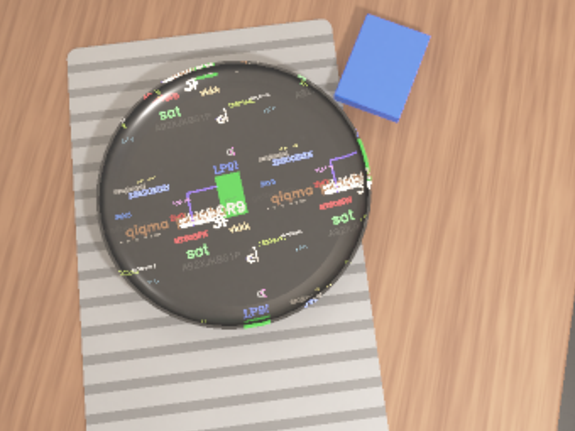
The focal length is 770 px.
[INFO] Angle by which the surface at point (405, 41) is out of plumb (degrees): 90
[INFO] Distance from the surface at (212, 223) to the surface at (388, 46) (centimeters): 20.3
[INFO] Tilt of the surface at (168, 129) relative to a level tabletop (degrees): 0
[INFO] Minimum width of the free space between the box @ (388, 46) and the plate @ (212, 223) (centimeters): 0.5
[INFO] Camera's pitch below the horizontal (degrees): 79
